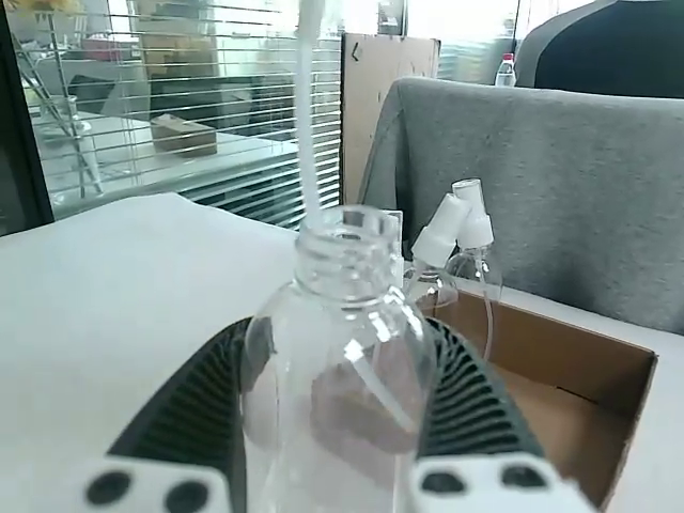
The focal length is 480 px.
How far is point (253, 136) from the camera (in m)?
1.003
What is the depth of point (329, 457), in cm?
10.9
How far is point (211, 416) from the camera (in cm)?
9.4
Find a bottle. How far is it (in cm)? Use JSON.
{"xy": [340, 360], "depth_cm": 10.3}
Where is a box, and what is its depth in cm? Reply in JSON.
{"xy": [578, 384], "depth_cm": 33.4}
